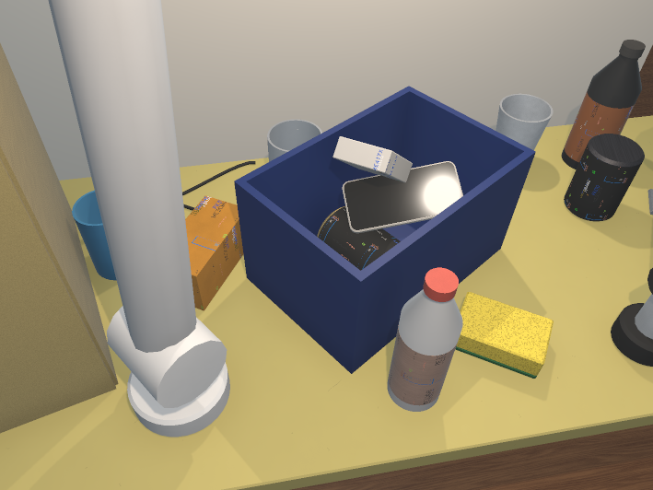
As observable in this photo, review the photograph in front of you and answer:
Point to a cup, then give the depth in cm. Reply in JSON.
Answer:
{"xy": [523, 111], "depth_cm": 90.4}

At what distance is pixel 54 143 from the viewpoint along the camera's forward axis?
1.034 meters

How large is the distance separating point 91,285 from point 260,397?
0.925 feet

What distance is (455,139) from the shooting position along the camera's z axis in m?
0.753

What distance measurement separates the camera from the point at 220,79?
3.314 ft

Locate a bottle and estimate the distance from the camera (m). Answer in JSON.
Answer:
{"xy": [425, 343], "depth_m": 0.532}

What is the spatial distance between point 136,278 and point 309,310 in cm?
24.9

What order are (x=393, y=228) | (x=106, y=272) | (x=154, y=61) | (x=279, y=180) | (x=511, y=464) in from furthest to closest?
(x=511, y=464), (x=393, y=228), (x=106, y=272), (x=279, y=180), (x=154, y=61)

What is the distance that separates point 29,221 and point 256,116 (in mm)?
684

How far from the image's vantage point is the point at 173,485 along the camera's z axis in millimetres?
566

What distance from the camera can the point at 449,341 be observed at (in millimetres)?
534

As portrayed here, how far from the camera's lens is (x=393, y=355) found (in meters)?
0.597

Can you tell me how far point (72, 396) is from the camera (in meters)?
0.612

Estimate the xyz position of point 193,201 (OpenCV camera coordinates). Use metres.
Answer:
(-0.204, -0.067, 0.861)

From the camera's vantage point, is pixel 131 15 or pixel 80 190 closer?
pixel 131 15

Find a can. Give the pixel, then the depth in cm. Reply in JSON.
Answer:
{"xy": [603, 176], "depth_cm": 78.7}

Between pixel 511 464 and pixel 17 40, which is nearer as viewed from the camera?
pixel 17 40

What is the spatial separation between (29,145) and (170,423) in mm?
329

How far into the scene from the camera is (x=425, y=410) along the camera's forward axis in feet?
2.069

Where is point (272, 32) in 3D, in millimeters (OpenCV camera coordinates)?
(-93, -364, 967)
